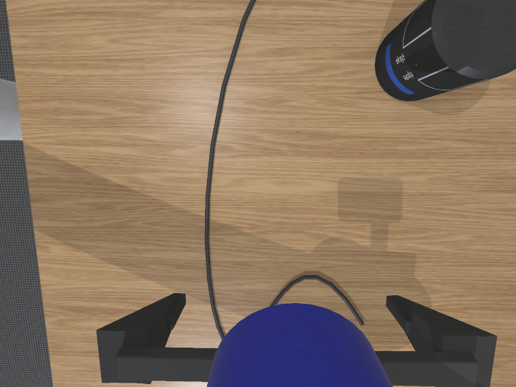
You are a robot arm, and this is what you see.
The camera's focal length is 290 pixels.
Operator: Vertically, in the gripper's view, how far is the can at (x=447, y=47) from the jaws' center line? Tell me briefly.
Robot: Approximately 14.4 cm up.
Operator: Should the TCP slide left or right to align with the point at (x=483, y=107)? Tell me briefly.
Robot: Right for the point at (x=483, y=107).
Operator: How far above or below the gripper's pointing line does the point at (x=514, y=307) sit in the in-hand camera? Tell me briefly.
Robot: 10.1 cm down in the tool frame.
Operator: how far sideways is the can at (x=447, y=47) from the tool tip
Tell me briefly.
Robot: Should be 10.6 cm to the right.
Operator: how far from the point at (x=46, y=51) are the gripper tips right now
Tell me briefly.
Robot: I estimate 34.3 cm.
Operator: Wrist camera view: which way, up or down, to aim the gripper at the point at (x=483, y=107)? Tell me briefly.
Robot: Looks like up.
